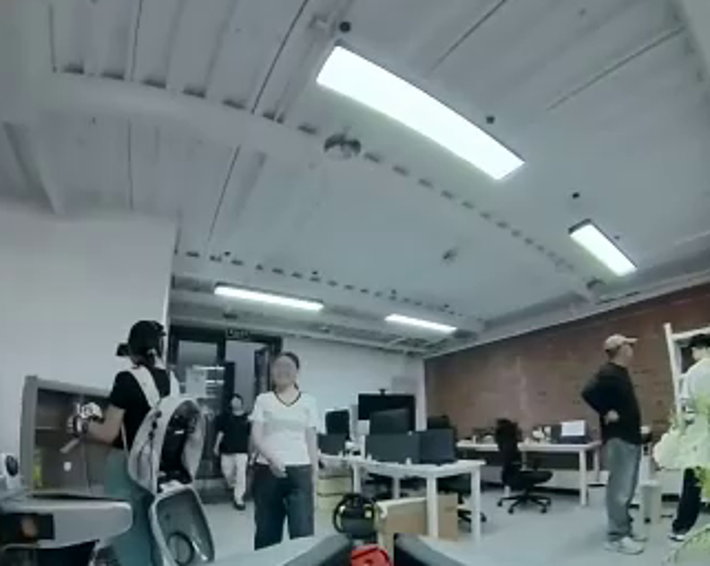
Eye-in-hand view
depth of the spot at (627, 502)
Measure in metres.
1.68 metres
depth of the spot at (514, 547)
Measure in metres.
1.98 metres
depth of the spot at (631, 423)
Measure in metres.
1.87 metres
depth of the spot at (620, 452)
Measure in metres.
1.83 metres
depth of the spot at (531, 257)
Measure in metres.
3.26 metres
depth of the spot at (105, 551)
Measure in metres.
1.32 metres
